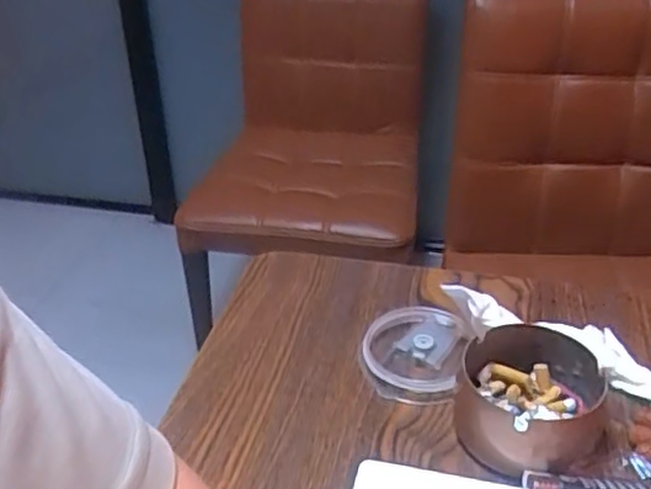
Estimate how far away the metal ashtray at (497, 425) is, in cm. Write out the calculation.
Edges: (520, 323), (520, 478)
Physical size ≈ 9.4 cm
Size in pixels = 478 − 323 = 155 px
Focal length ≈ 710 px
Distance = focal length × physical size ÷ size in pixels = 710 × 9.4 ÷ 155 = 43.1 cm
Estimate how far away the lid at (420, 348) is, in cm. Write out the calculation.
Edges: (360, 346), (465, 346)
Physical size ≈ 7.3 cm
Size in pixels = 465 − 360 = 105 px
Distance = focal length × physical size ÷ size in pixels = 710 × 7.3 ÷ 105 = 49.4 cm
